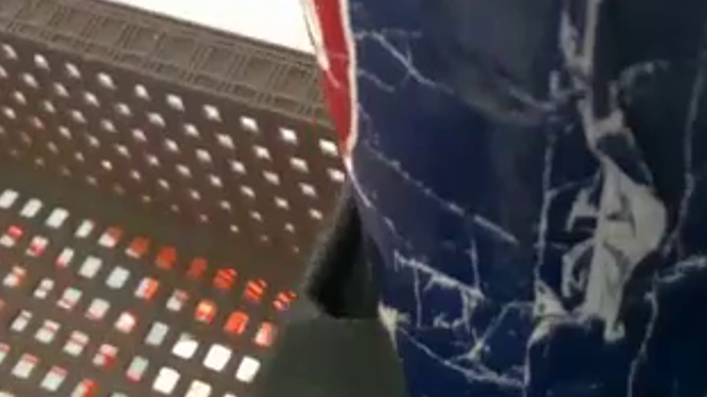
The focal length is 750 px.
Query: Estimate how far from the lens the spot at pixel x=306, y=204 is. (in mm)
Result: 219mm.
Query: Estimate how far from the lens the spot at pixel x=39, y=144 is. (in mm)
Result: 267mm.
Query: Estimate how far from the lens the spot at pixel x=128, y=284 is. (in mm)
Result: 257mm.
